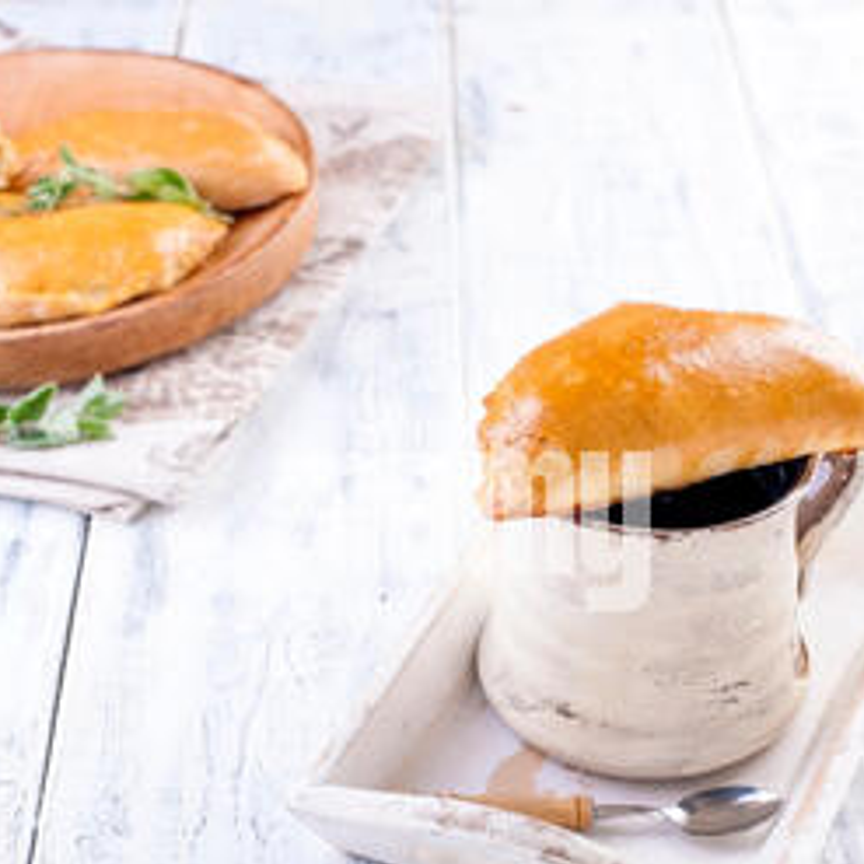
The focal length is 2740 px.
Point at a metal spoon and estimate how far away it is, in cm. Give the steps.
Pixel: (680, 813)
Opposite edges: (463, 799), (778, 809)
Size in the image = √((778 - 463)² + (809 - 799)²) = 315 px
Physical size ≈ 10.1 cm
Depth = focal length · physical size / size in the image = 2740 · 10.1 / 315 = 87.9 cm
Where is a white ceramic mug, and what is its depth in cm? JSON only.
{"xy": [662, 634], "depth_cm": 85.8}
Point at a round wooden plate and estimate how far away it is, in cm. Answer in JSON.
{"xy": [26, 351], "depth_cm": 111.5}
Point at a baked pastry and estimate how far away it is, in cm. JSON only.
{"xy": [673, 407], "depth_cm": 81.3}
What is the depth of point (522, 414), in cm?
81.5
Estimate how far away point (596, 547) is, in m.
0.838
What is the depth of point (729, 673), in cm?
87.7
